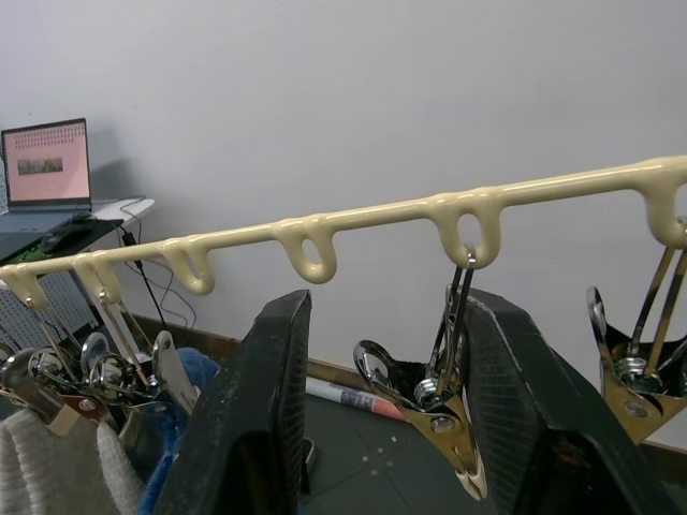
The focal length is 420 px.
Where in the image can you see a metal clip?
(440,397)

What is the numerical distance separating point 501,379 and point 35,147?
1336 mm

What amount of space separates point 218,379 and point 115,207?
1.14 metres

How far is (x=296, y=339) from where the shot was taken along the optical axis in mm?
79

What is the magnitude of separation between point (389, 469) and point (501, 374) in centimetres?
101.2

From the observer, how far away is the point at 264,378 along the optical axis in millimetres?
67

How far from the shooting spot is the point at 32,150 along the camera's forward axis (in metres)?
1.08

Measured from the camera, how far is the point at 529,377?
2.59 inches

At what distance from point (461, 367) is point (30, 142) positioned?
133.4cm

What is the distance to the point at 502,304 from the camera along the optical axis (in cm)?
8.5

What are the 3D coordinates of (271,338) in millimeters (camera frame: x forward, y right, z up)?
(75, -13, -15)

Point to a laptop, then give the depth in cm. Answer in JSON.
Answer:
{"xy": [46, 167], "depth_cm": 107.7}

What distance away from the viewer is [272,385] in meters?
0.07

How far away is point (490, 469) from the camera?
0.257ft

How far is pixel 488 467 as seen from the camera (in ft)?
0.26

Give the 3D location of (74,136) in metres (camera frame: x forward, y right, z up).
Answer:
(1.059, -0.690, 0.294)
